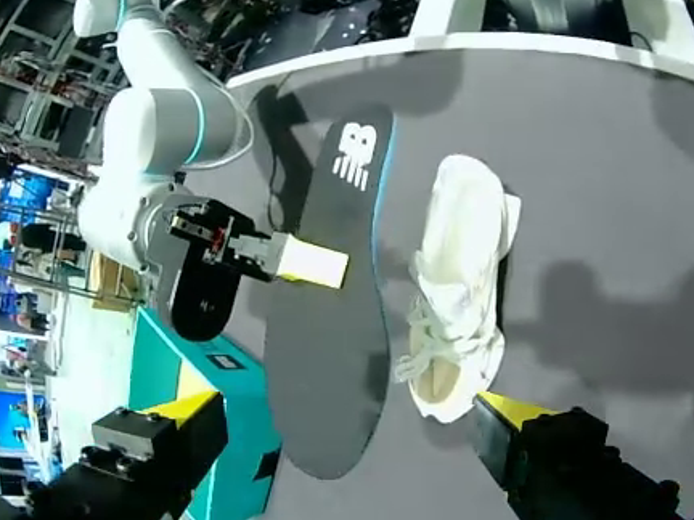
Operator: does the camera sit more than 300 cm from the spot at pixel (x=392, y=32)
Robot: Nope
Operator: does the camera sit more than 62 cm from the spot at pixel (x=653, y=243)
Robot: Nope
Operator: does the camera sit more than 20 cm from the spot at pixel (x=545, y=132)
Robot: Yep
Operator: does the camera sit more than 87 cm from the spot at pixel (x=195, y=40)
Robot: Yep
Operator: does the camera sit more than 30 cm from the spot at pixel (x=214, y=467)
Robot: Yep
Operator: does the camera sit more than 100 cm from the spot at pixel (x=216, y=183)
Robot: Nope
